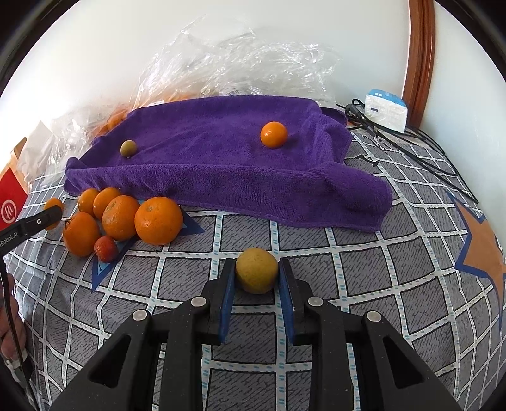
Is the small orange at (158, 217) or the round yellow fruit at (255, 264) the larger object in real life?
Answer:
small orange
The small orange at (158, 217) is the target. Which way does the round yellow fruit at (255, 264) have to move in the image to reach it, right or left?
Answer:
left
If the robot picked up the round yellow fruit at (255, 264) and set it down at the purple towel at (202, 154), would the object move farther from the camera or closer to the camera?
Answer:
farther
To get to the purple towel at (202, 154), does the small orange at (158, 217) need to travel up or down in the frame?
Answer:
up
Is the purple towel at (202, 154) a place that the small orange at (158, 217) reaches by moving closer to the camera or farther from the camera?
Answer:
farther
